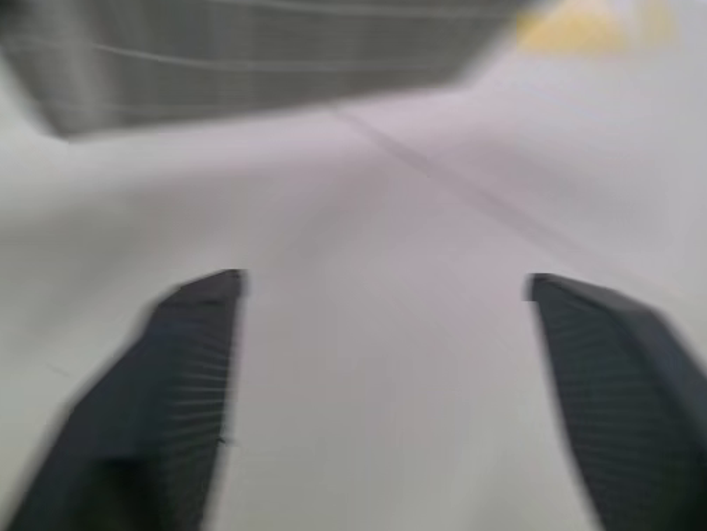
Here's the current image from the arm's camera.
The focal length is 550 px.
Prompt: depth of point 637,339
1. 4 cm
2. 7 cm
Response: 2. 7 cm

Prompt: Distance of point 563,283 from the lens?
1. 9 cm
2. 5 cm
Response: 1. 9 cm

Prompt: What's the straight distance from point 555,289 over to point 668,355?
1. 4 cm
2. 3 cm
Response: 2. 3 cm

